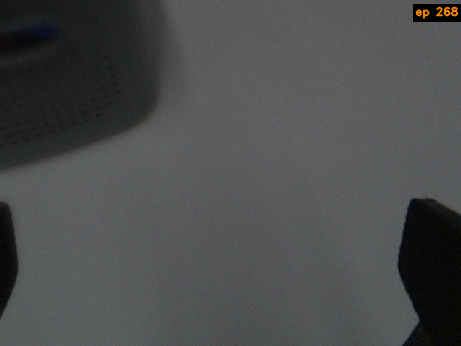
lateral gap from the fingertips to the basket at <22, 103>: Left: 13.9 centimetres
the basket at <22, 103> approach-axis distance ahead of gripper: 25.3 centimetres
